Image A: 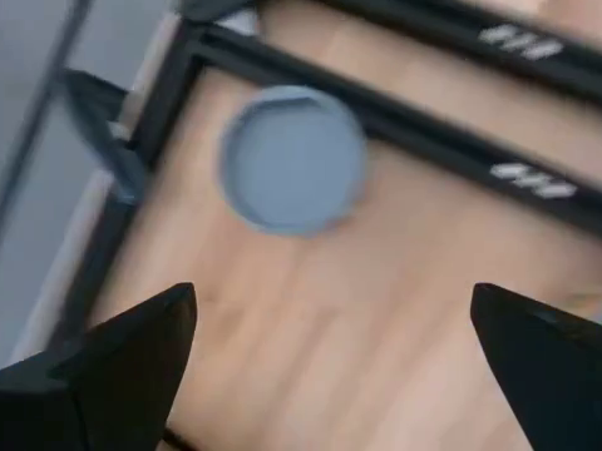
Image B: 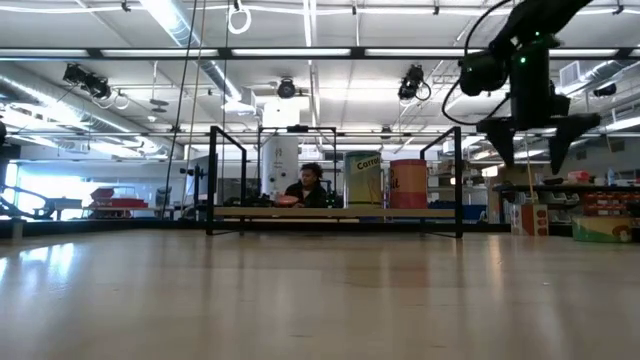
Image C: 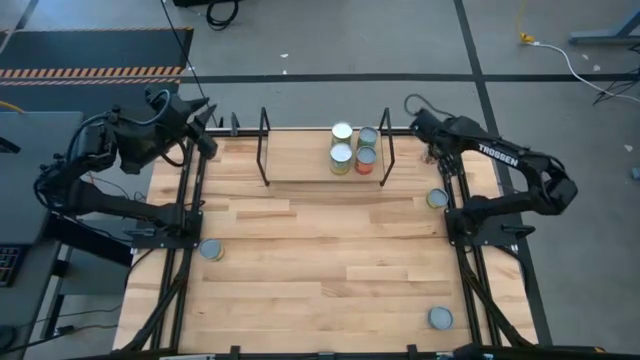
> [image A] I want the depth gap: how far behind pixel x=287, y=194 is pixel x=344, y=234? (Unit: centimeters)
around 4.4 cm
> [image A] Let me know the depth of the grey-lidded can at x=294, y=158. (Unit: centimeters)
around 19.7 cm
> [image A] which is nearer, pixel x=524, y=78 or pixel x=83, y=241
pixel x=524, y=78
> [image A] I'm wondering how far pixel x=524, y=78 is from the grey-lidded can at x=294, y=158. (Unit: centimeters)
around 12.7 cm
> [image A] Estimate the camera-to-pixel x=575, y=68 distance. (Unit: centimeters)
around 19.3 cm
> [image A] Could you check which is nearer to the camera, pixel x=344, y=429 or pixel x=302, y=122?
pixel x=302, y=122
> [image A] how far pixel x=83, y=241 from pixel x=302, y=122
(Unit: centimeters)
around 17.3 cm
